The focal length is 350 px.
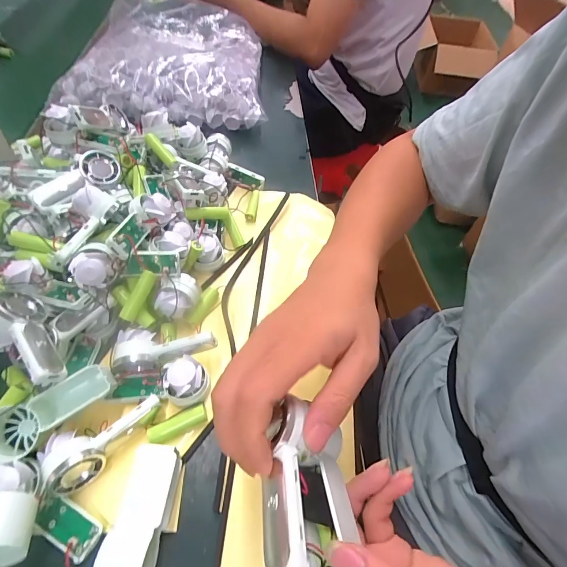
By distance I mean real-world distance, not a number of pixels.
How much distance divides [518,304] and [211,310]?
0.909 ft

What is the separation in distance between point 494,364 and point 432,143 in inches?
8.23

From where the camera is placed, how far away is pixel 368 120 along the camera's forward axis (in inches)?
37.02

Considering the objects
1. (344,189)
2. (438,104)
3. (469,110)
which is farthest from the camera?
(438,104)

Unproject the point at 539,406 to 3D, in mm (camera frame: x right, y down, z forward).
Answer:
(191, 92, 259)

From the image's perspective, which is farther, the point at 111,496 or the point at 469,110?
the point at 469,110

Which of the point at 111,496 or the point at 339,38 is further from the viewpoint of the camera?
the point at 339,38

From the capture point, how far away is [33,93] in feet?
2.366

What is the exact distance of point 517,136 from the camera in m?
0.243

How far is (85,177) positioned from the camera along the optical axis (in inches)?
14.14

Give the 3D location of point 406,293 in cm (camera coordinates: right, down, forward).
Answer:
(29.9, 2.4, 84.6)

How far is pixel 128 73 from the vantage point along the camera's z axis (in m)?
0.517

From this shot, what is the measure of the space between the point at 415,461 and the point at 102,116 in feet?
1.760

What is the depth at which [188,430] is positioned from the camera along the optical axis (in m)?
0.298

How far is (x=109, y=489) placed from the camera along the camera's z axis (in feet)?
0.893

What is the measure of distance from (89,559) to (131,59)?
0.611m

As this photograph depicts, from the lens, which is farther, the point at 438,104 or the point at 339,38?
the point at 438,104

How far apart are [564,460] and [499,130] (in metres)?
0.242

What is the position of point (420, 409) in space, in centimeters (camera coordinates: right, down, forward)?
(16.1, 14.9, 40.8)

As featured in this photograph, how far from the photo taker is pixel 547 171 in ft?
0.771

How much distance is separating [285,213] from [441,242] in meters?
1.100

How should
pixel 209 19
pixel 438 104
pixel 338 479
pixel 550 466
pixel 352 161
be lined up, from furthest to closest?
pixel 438 104 > pixel 352 161 > pixel 209 19 > pixel 550 466 > pixel 338 479

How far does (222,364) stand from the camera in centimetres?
34.1
